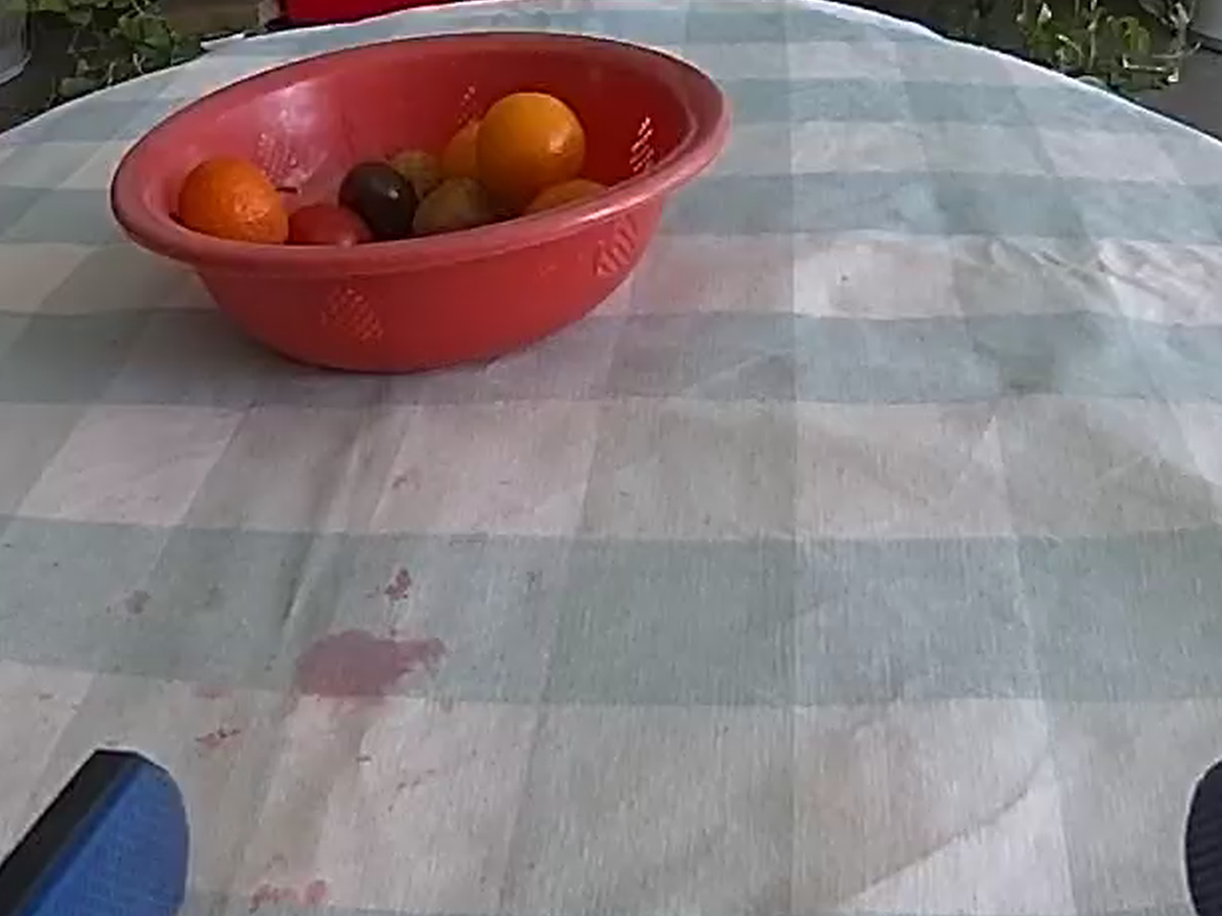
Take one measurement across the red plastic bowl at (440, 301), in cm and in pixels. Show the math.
Physical size ≈ 16.1 cm
Opposite edges: (141, 243), (709, 162)
Size in pixels = √((709 - 141)² + (243 - 162)²) = 574 px
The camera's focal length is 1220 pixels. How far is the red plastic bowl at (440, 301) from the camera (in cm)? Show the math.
Distance from the camera = focal length · physical size / size in pixels = 1220 · 16.1 / 574 = 34.2 cm
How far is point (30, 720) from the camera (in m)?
0.25
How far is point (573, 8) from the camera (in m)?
0.67
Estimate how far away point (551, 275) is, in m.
0.34
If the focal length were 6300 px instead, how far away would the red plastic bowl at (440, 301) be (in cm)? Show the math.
Distance from the camera = focal length · physical size / size in pixels = 6300 · 16.1 / 574 = 176.7 cm
